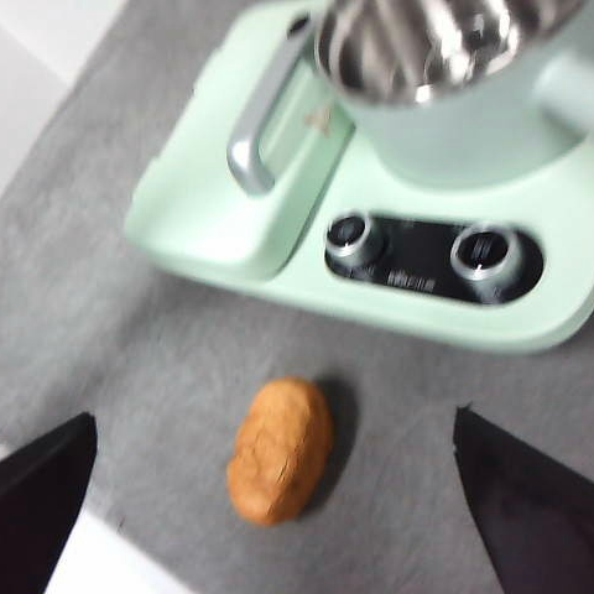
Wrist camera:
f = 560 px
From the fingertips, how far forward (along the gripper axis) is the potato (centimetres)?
Roughly 17.7 centimeters
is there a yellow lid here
No
